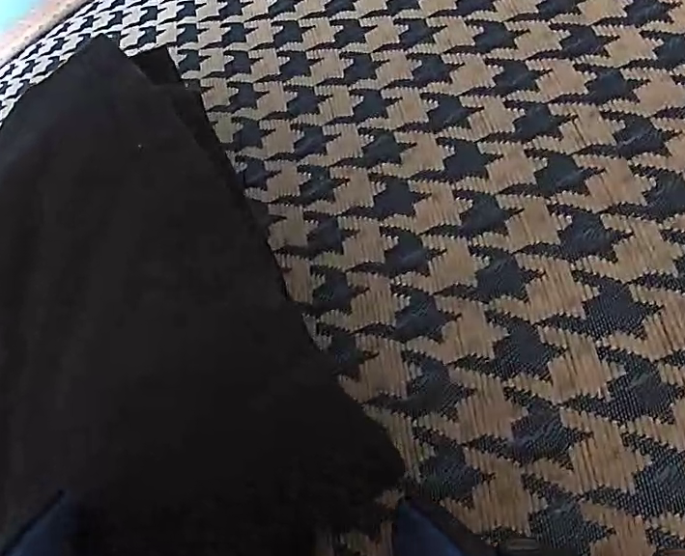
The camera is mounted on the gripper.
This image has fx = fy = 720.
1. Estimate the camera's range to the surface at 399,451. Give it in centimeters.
~17.5 cm
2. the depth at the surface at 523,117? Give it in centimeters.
~21.2 cm
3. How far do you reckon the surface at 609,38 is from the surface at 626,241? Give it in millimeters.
~77 mm
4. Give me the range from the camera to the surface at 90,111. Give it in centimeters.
~25.2 cm
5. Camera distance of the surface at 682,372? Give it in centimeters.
~15.1 cm
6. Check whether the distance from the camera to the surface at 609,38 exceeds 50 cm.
no
